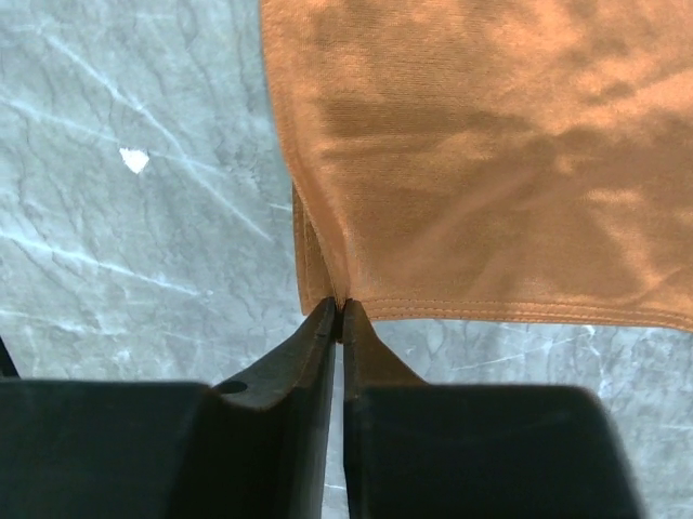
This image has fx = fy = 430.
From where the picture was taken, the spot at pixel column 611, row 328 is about 19.9 cm away.
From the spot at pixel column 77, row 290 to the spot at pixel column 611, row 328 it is 23.6 cm.
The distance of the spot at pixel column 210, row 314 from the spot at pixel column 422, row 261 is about 9.2 cm.
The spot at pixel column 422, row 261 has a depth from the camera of 17.1 cm.
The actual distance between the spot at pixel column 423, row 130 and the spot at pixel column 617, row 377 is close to 16.7 cm.
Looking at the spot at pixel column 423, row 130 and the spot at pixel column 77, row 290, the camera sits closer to the spot at pixel column 423, row 130.
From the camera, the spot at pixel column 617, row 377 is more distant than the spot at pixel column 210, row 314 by 3.4 cm.
